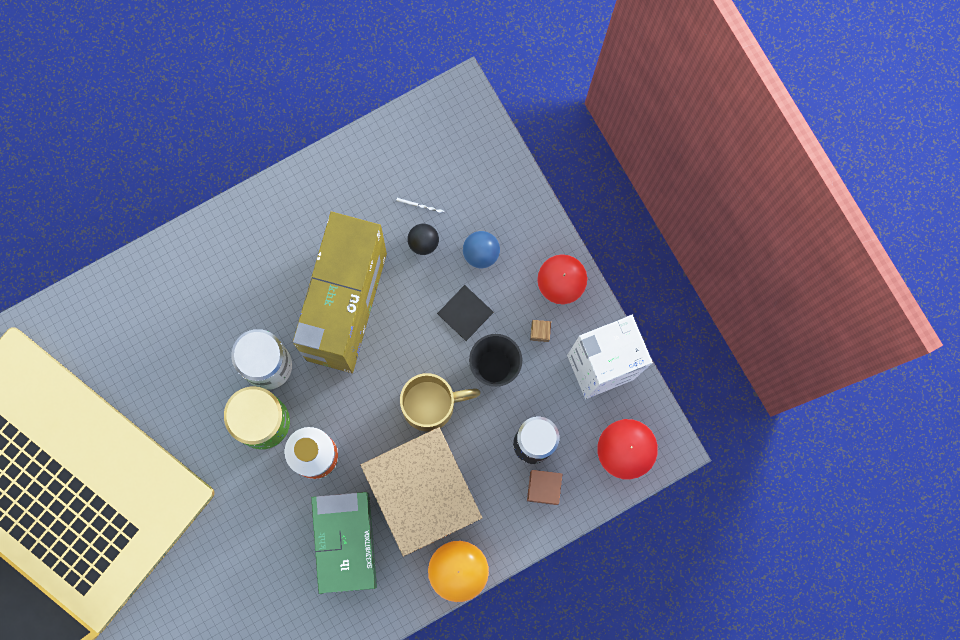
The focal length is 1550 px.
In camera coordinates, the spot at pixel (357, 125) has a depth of 214 cm.
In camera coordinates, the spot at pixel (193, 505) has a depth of 205 cm.
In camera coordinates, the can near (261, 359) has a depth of 197 cm.
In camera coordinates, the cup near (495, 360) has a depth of 209 cm.
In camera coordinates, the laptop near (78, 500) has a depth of 205 cm.
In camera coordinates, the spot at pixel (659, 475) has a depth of 208 cm.
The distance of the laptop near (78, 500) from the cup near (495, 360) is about 58 cm.
